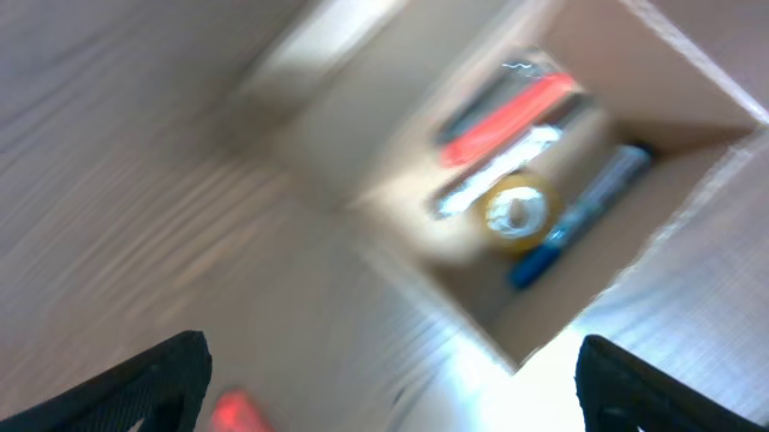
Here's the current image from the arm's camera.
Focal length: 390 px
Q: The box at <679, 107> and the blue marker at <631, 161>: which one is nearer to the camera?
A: The box is nearer the lens.
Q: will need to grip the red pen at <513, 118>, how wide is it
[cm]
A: I'd say 2.3cm.
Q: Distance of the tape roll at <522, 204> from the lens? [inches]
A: Depth: 11.4in.
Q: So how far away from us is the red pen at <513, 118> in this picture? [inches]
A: 11.2in from the camera.
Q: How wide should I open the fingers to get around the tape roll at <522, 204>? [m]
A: I'd put it at 0.056m.
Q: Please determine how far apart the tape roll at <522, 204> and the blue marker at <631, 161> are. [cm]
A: Somewhere around 8.5cm.
